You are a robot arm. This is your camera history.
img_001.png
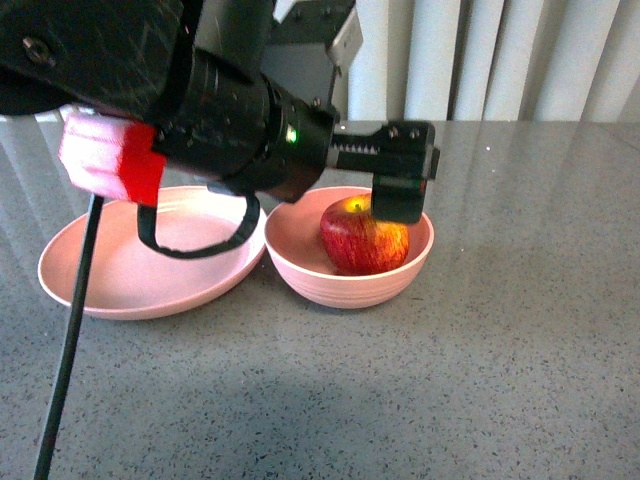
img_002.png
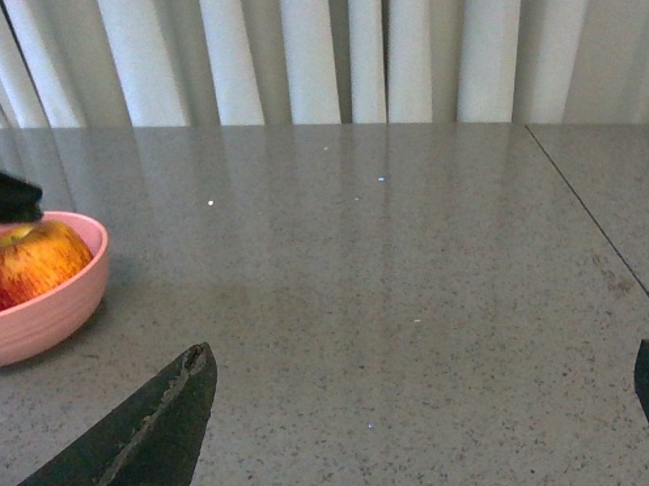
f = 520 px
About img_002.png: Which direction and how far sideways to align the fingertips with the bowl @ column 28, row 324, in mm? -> 199mm to the left
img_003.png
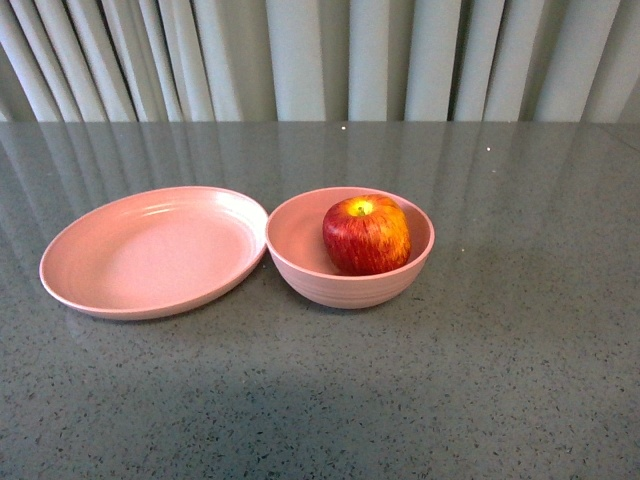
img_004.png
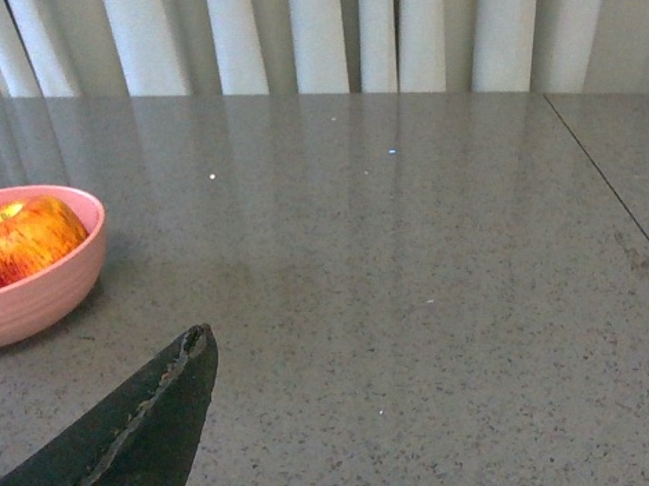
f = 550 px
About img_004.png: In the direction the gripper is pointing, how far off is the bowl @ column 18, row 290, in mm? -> 150mm
